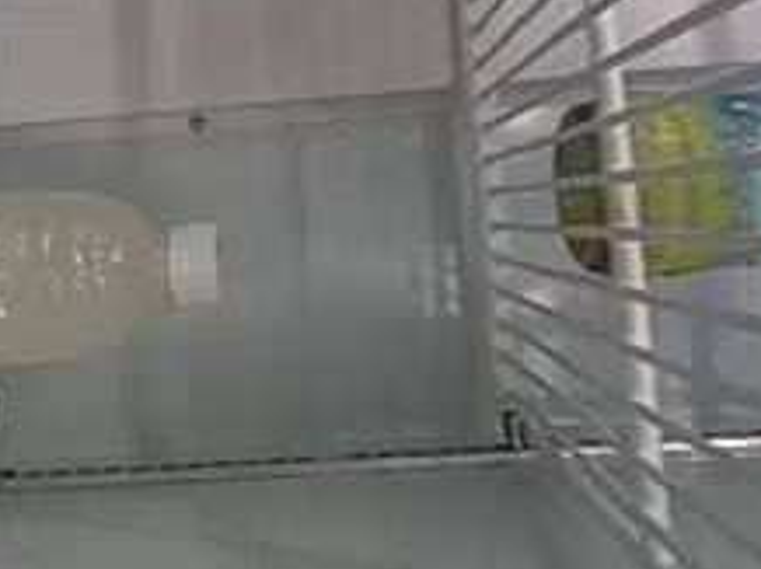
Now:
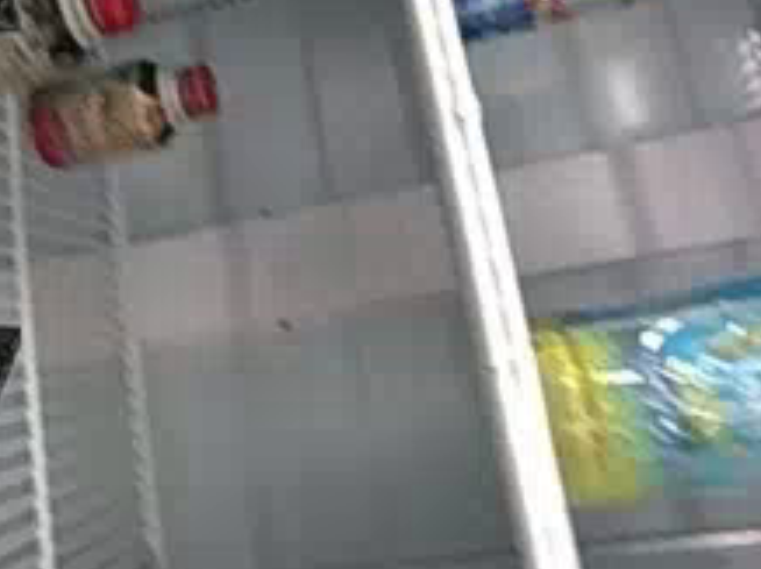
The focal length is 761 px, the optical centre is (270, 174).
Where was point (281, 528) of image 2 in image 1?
[168, 399]
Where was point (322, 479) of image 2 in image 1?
[233, 337]
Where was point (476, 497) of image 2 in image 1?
[441, 370]
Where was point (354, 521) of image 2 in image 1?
[271, 394]
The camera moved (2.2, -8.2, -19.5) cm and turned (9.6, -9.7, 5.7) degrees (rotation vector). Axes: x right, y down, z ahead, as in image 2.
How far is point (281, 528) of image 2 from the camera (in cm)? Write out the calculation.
Same point in image 1: (168, 399)
Lens distortion: small
Without the rotation = (168, 399) rotated by (-9.6, 9.7, -5.7) degrees = (326, 548)
Parallax in x = 326 - 281 = 45 px
Pixels from centre = 326 - 270 = 56 px
Depth = (focal length · move right - pixels from centre · move ahead) / parallax = (761 · 2.2 - 56 · (-19.5)) / 45 = (1674.2 - (-1092)) / 45 = 2766.2 / 45 = 61.5 cm
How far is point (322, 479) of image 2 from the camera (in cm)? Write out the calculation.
Same point in image 1: (233, 337)
Lens distortion: small
Without the rotation = (233, 337) rotated by (-9.6, 9.7, -5.7) degrees = (388, 475)
Parallax in x = 388 - 322 = 66 px
Pixels from centre = 388 - 270 = 118 px
Depth = (focal length · move right - pixels from centre · move ahead) / parallax = (761 · 2.2 - 118 · (-19.5)) / 66 = (1674.2 - (-2301)) / 66 = 3975.2 / 66 = 60.2 cm
